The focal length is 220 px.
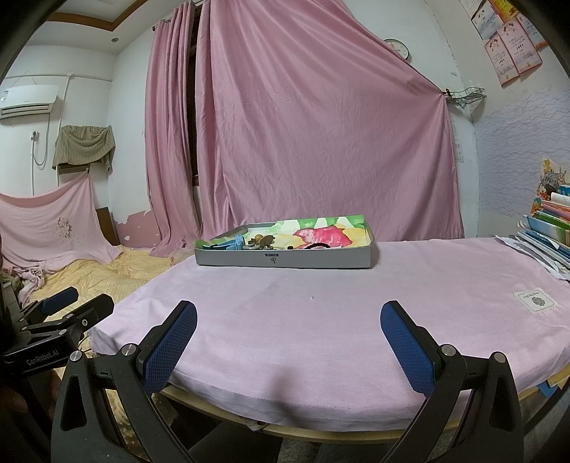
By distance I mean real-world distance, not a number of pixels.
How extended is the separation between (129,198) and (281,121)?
5.750ft

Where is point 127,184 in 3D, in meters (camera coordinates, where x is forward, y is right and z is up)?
(1.776, -1.642, 0.578)

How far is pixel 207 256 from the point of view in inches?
16.26

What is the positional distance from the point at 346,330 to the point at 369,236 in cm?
25.9

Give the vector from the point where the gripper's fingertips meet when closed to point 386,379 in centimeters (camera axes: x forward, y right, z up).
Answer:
(0.2, 7.6, -7.1)

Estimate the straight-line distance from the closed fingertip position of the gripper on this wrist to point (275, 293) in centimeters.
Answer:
16.6

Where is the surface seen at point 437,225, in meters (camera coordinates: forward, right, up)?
(1.025, 0.853, 0.083)

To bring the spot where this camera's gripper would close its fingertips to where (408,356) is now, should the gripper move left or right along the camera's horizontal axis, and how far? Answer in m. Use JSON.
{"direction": "right", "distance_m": 0.050}

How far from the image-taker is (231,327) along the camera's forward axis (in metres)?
0.22

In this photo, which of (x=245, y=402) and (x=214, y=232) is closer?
(x=245, y=402)

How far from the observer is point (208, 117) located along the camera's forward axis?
46.29 inches

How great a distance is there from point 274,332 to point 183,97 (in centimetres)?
174.7

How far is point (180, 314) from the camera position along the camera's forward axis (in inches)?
3.57

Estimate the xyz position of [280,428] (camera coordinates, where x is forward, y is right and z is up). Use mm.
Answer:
(149, -5, -176)

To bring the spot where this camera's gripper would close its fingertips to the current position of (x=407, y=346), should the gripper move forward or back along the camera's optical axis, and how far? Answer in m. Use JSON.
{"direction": "back", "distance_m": 0.054}

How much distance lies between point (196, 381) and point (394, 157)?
1232 mm

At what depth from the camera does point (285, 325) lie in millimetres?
221

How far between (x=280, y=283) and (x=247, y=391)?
18.7cm

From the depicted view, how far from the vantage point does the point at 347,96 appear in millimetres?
1001

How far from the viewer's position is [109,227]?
1.93 m

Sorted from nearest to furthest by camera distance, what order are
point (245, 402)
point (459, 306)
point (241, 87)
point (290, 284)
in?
point (245, 402) → point (459, 306) → point (290, 284) → point (241, 87)

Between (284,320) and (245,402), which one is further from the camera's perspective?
(284,320)

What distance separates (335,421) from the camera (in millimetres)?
118

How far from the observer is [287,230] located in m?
0.59

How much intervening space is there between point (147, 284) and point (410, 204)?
117.3 cm

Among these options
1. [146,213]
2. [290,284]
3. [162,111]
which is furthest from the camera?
[146,213]

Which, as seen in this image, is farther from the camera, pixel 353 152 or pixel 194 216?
pixel 194 216
